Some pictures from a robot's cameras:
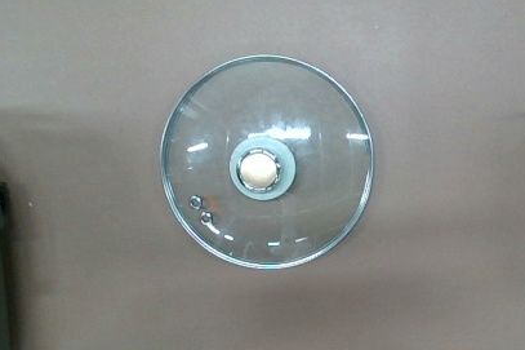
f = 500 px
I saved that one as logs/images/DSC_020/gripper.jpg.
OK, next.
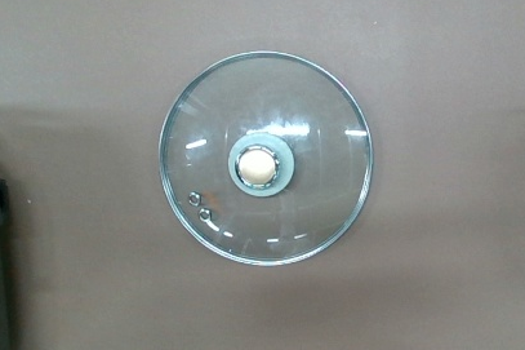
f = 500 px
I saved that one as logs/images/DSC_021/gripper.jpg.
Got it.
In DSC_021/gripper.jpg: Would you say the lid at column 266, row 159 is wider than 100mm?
yes
